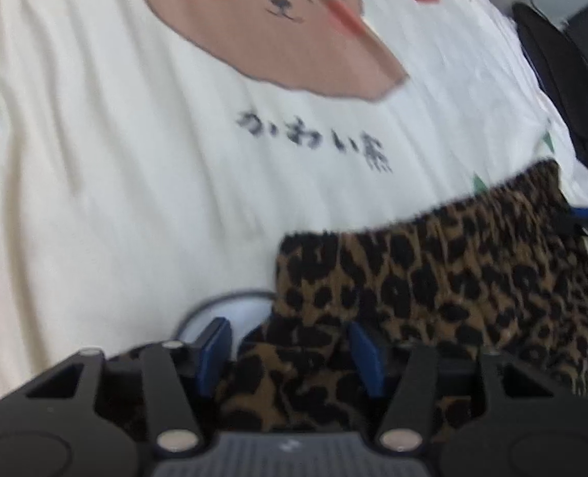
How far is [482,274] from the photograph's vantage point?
0.752 feet

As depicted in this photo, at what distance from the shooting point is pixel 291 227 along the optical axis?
0.613ft

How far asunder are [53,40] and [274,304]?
183 mm

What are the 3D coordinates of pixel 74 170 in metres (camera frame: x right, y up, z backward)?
(-0.097, 0.030, -0.145)

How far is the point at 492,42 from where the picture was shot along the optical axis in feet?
1.310

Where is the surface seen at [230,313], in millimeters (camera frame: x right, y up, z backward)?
(-27, -32, -159)

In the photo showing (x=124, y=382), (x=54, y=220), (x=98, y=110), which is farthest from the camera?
(x=98, y=110)

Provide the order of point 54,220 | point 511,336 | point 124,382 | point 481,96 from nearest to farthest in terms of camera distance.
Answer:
point 124,382 → point 54,220 → point 511,336 → point 481,96

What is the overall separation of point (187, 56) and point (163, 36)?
2.1 centimetres

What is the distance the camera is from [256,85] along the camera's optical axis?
206mm

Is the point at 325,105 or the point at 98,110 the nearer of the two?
the point at 98,110

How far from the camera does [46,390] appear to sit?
0.234 ft

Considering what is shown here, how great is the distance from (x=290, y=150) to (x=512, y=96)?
0.333 metres

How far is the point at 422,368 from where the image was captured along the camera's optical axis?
0.086 metres

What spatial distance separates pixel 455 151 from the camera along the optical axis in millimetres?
273

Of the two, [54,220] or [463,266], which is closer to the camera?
[54,220]

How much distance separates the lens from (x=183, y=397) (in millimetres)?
73

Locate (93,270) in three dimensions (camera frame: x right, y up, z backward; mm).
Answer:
(-81, -13, -138)

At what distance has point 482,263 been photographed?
23.4cm

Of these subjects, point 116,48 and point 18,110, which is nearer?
point 18,110

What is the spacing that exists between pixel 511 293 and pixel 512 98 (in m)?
0.264

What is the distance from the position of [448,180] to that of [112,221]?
8.55 inches

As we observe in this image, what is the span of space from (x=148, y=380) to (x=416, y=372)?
63mm
